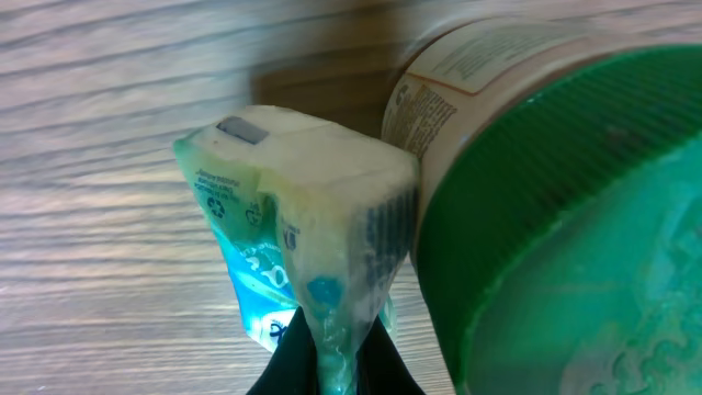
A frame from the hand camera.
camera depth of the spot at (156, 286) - 152 millimeters
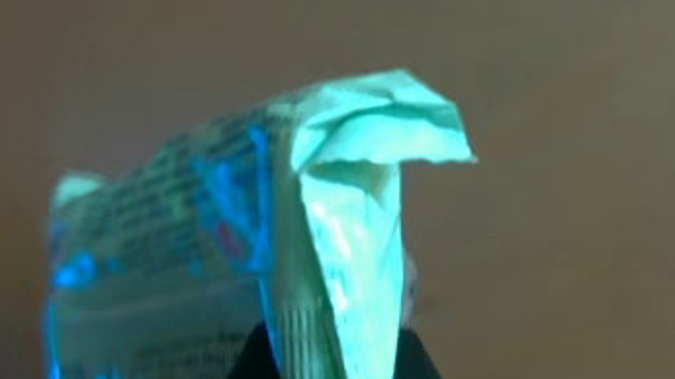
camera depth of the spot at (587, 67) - 211 millimeters
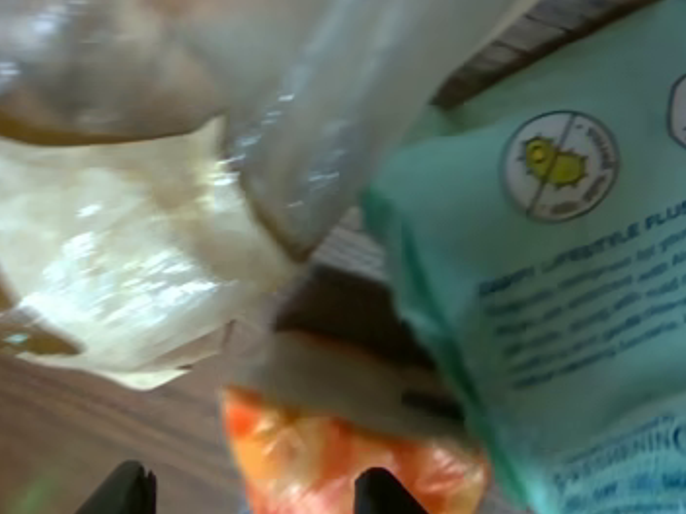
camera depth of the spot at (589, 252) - 86 millimeters
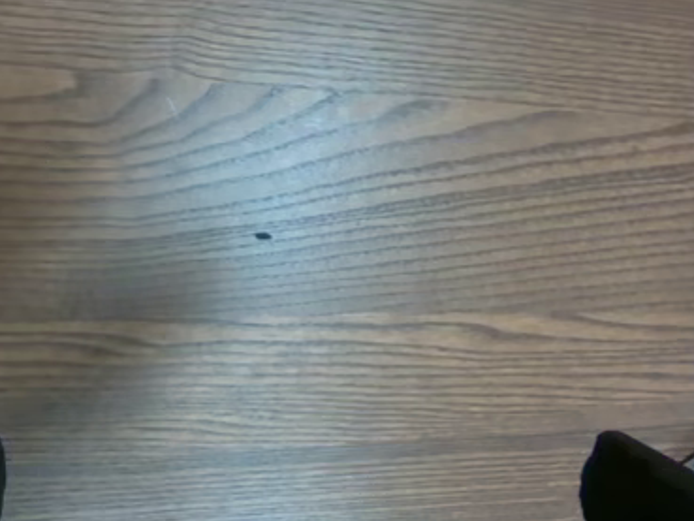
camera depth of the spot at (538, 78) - 363 millimeters
